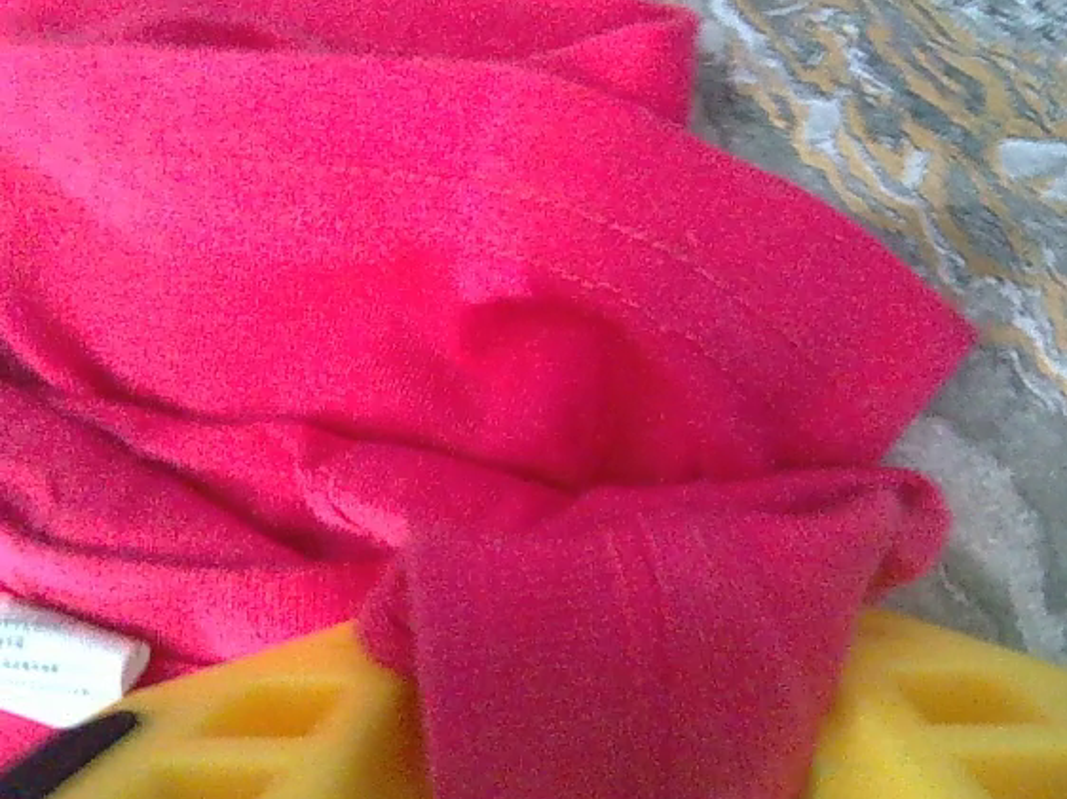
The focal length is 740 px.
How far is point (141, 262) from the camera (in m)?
0.102
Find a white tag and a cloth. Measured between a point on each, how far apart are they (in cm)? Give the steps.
White tag: pixel (65, 667), depth ≈ 10.0 cm
Cloth: pixel (399, 329), depth ≈ 9.5 cm
Offset across the image ≈ 6.6 cm
Depth offset = 10.0 - 9.5 = 0.5 cm
Straight-line distance = √(offset across the image² + depth offset²) = √(6.6² + 0.5²) = 6.6 cm
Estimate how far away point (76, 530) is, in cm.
10.1
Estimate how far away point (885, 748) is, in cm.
6.1
